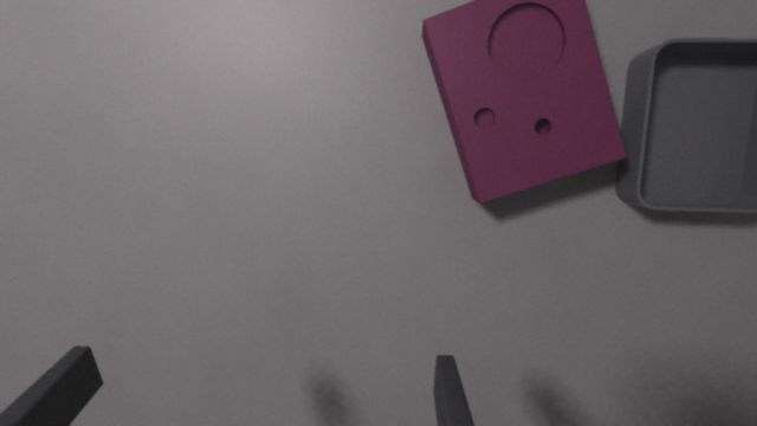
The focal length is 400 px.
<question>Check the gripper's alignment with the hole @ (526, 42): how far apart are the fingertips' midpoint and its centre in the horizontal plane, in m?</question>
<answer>0.149 m.</answer>
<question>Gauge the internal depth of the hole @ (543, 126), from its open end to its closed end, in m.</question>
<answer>0.008 m.</answer>
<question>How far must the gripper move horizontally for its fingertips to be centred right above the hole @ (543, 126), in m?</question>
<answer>0.130 m.</answer>
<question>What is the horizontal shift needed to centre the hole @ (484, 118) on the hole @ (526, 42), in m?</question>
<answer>0.037 m.</answer>
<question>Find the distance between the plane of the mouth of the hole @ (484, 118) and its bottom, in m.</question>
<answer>0.004 m.</answer>
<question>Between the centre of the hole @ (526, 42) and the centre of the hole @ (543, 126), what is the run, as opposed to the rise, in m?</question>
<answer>0.038 m.</answer>
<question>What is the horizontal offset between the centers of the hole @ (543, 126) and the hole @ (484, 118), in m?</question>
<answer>0.027 m.</answer>
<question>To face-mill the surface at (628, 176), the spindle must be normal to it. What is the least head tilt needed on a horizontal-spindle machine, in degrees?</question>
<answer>0°.</answer>
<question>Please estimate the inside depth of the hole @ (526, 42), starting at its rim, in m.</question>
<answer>0.003 m.</answer>
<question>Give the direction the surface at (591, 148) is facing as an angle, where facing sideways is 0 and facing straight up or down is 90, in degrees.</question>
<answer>90°.</answer>
